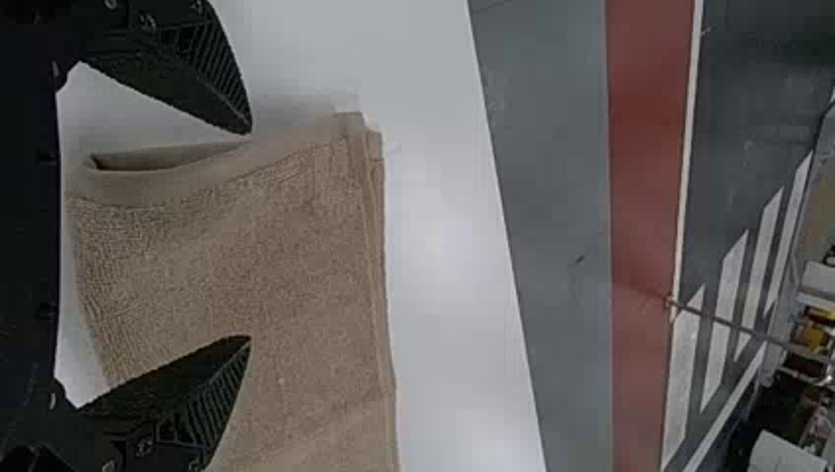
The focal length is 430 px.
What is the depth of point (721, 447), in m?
5.366
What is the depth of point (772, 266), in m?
4.558
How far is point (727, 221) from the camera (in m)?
3.254
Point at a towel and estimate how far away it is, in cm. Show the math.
Pixel: (227, 231)
Edge pixels: (83, 306), (385, 292)
Size in the image = √((385 − 83)² + (306 − 292)²) = 302 px
Real size ≈ 16.8 cm
Depth = focal length × real size / size in the image = 430 × 16.8 / 302 = 23.9 cm
